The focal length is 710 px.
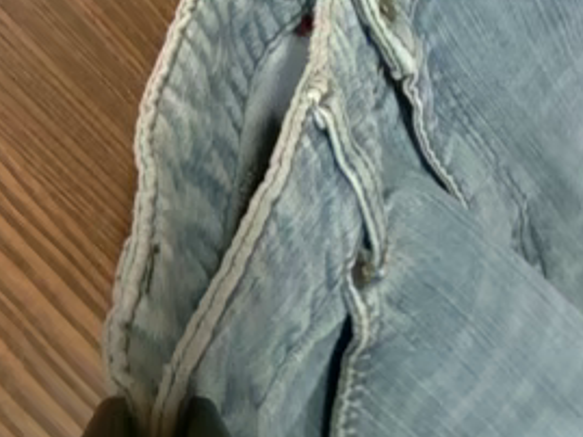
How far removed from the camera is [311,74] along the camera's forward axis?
0.198 metres

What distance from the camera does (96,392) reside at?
0.767 ft

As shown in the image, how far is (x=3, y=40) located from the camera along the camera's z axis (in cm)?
19.6

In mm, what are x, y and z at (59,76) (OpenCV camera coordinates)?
(-71, -44, 206)

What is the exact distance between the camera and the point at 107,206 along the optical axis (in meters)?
0.222

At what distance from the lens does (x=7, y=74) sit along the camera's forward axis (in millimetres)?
198

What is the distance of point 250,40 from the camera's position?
7.47 inches

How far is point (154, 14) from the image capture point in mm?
215

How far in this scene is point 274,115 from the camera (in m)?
0.193

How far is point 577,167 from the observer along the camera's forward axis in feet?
0.851

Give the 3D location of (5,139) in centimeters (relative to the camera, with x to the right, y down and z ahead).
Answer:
(-8.7, -2.4, 20.2)

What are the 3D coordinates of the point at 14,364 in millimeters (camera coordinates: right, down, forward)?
(-90, 48, 219)
